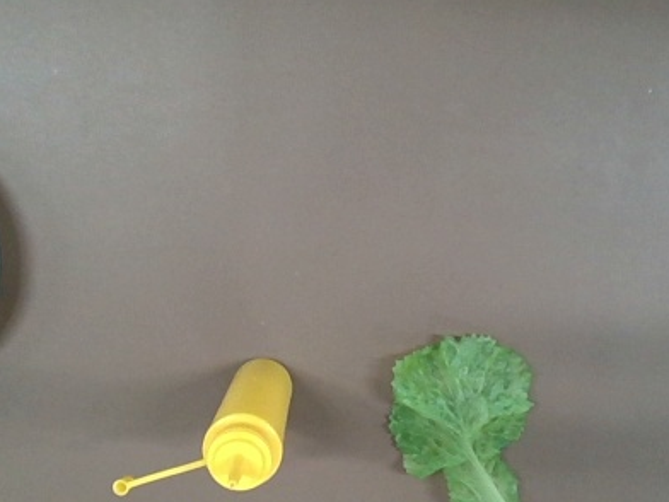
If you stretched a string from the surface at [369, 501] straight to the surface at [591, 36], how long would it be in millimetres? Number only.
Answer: 393
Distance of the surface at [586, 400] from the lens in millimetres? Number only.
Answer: 514
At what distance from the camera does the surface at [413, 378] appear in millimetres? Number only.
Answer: 499
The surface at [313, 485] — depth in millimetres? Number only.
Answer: 524
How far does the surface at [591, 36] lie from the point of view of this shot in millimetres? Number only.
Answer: 494
